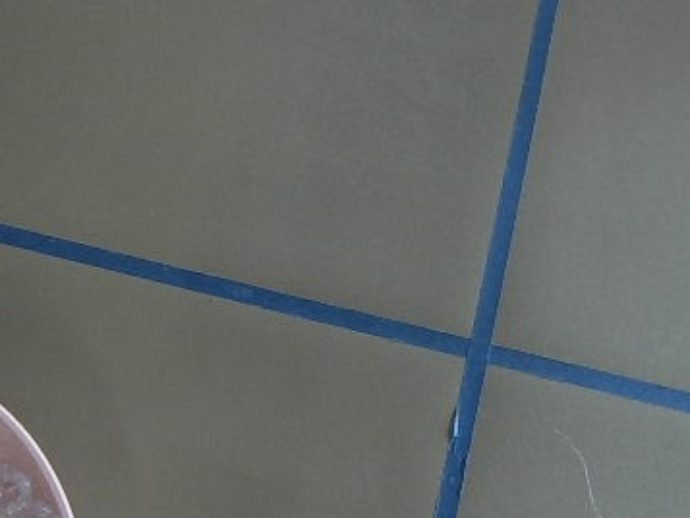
Operator: Find the depth of the surface at 16,136. Give it in inches. Number only.
Robot: 18.2
Operator: If I drew a straight line from the surface at 308,188 to the surface at 489,258, how long would it be? Give it in inches. Number only.
Robot: 3.9
Operator: how far away is the surface at 489,258 from the camera in this shot
Give it in inches. Number only.
Robot: 18.1
Operator: The surface at 588,78 — depth? Give it in inches. Number only.
Robot: 19.4
Operator: What depth does the camera see the surface at 145,335 at? Give it in inches. Number only.
Robot: 17.1
